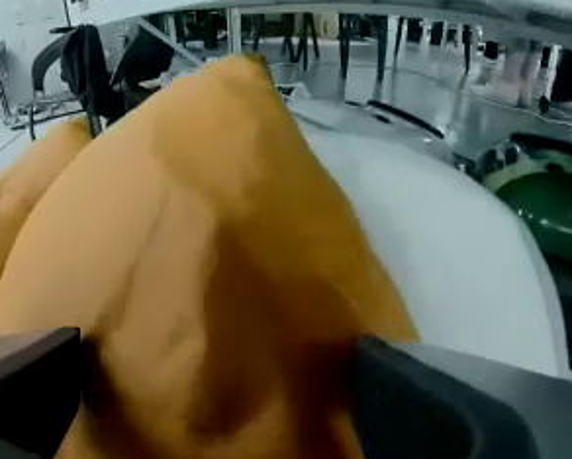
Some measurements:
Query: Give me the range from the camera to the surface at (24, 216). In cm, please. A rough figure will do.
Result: about 32 cm
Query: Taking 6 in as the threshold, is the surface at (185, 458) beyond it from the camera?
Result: no
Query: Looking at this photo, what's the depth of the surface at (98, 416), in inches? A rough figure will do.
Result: about 3 in
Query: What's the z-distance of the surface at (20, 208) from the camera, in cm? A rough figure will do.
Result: about 31 cm
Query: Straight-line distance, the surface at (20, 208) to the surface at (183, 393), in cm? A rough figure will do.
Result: about 43 cm
